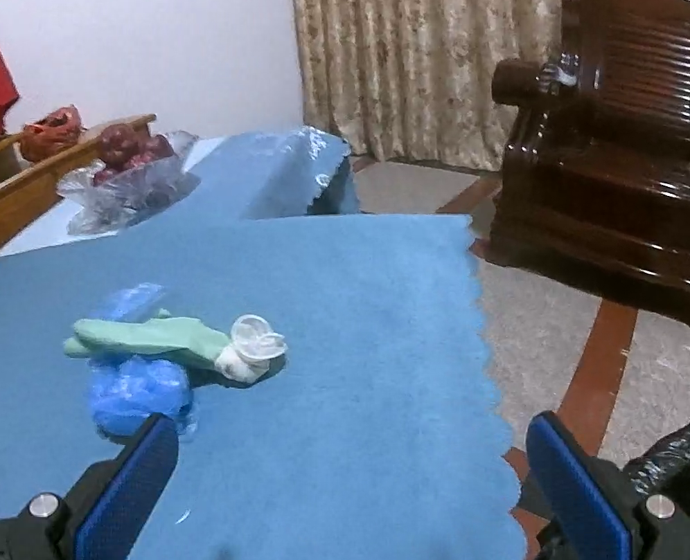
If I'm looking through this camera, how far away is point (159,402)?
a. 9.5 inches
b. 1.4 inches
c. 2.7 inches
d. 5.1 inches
a.
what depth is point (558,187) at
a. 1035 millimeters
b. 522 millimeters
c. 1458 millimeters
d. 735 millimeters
a.
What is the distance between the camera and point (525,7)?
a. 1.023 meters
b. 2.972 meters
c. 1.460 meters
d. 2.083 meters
c.
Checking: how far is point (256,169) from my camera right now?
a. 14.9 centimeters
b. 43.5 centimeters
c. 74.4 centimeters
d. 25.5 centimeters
c.
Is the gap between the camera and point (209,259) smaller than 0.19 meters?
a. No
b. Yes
a.
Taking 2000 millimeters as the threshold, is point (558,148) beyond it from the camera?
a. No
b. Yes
a.
